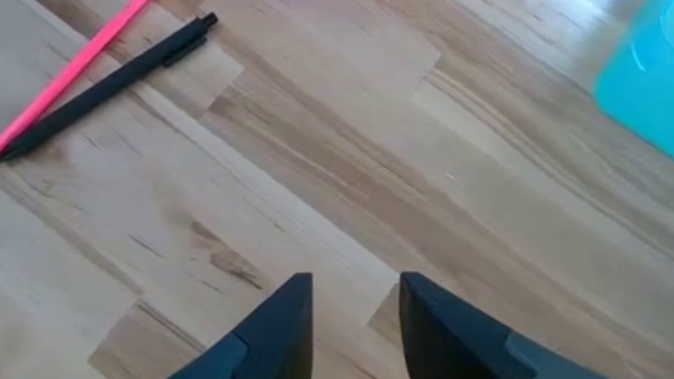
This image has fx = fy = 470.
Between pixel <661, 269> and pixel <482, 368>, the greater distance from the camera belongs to pixel <661, 269>.
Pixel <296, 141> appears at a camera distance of 27cm.
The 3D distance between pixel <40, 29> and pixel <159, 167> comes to 12cm.
